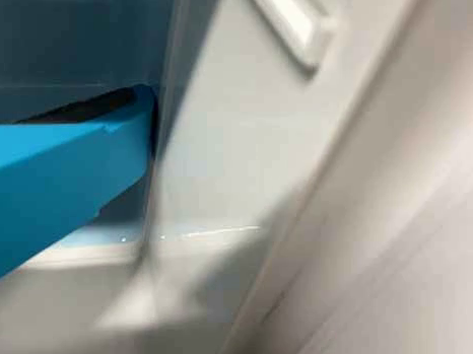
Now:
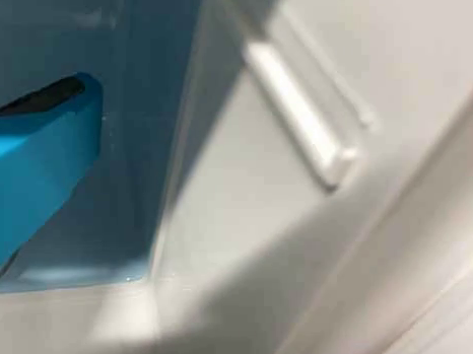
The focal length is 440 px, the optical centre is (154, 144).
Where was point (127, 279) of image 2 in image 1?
[121, 240]
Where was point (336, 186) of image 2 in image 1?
[317, 66]
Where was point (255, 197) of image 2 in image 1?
[239, 116]
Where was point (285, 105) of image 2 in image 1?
out of view
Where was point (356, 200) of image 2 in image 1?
[337, 74]
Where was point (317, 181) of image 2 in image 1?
[298, 71]
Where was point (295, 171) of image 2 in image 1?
[277, 70]
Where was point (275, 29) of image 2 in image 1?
out of view
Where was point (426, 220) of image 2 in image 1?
[416, 92]
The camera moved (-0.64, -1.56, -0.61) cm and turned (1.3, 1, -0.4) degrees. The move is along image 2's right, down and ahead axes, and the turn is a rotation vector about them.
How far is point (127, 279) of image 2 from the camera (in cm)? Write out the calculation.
In image 1: (121, 240)
Lens distortion: small
Without the rotation = (121, 240) rotated by (-1.3, -1, 0.4) degrees = (112, 250)
Parallax in y = 250 - 279 = -29 px
Pixels from centre = 250 - 144 = 106 px
Depth = (focal length · move down - pixels from centre · move ahead) / parallax = (440 · (-1.56) - 106 · (-0.61)) / (-29) = (-686.4 - (-64.66)) / (-29) = -621.74 / (-29) = 21.4 cm
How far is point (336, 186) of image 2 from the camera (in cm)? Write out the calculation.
In image 1: (317, 66)
Lens distortion: small
Without the rotation = (317, 66) rotated by (-1.3, -1, 0.4) degrees = (308, 78)
Parallax in y = 78 - 186 = -108 px
Pixels from centre = 78 - 144 = -66 px
Depth = (focal length · move down - pixels from centre · move ahead) / parallax = (440 · (-1.56) - (-66) · (-0.61)) / (-108) = (-686.4 - 40.26) / (-108) = -726.66 / (-108) = 6.7 cm
